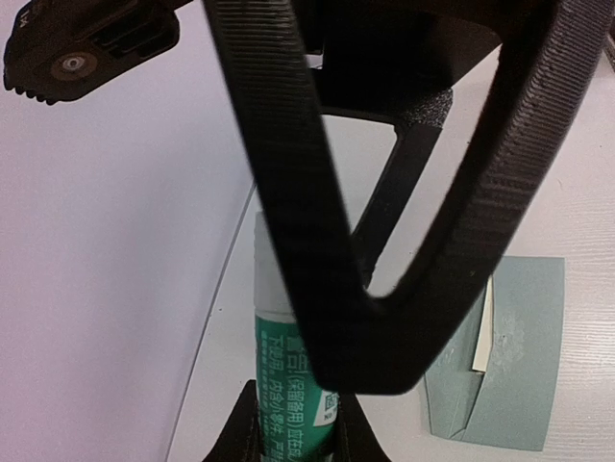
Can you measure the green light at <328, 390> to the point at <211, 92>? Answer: I can't find the green light in this picture.
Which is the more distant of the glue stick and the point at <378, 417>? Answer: That would be the point at <378, 417>.
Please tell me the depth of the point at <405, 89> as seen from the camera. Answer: Depth: 0.098 metres.
